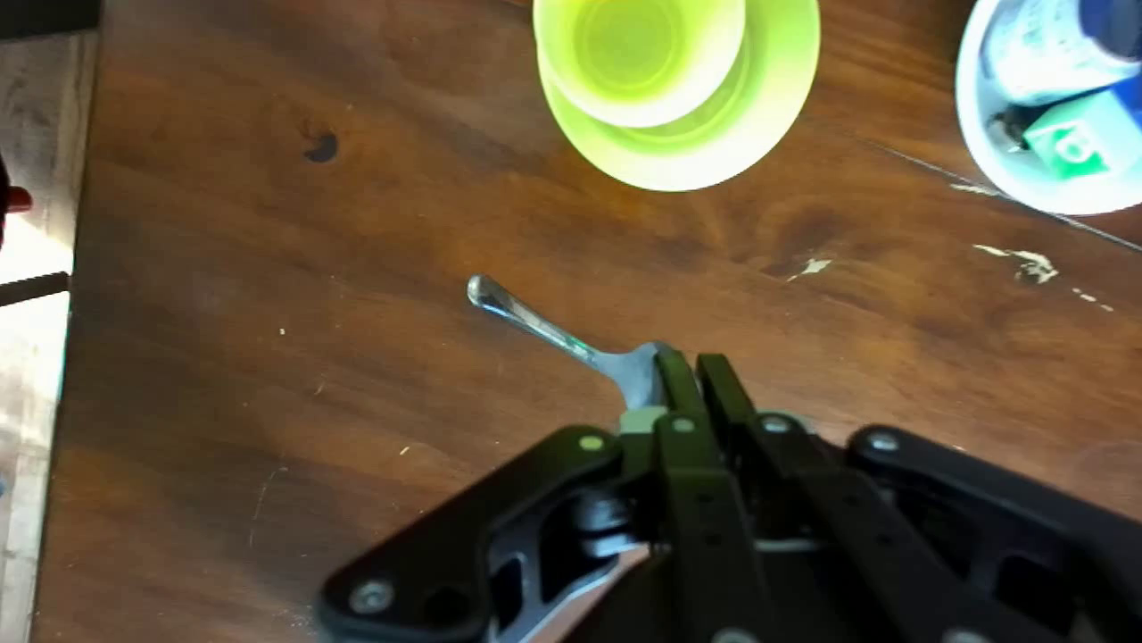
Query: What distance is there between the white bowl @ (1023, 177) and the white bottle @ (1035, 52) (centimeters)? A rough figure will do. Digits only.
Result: 6
